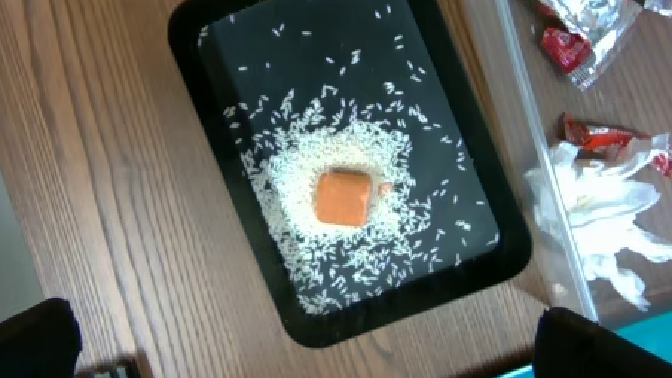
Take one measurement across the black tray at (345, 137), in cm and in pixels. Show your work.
Physical size ≈ 20.0 cm
Opposite edges: (228, 185), (469, 88)
Apparent size = √((469 - 228)² + (185 - 88)²) = 260 px
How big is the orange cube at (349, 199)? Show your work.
Physical size ≈ 3.7 cm
Opposite edges: (317, 196), (368, 201)
Apparent size = √((368 - 317)² + (201 - 196)²) = 51 px
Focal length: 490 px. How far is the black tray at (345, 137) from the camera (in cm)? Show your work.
Distance from the camera = focal length · physical size / apparent size = 490 · 20.0 / 260 = 37.7 cm
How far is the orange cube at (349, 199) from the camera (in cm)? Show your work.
Distance from the camera = focal length · physical size / apparent size = 490 · 3.7 / 51 = 35.5 cm
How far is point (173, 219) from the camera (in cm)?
39.4
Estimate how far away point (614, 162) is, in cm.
32.8
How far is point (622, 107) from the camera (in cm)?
36.3
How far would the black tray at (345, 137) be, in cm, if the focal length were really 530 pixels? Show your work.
Distance from the camera = focal length · physical size / apparent size = 530 · 20.0 / 260 = 40.8 cm
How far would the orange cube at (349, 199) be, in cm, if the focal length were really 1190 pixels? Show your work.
Distance from the camera = focal length · physical size / apparent size = 1190 · 3.7 / 51 = 86.3 cm
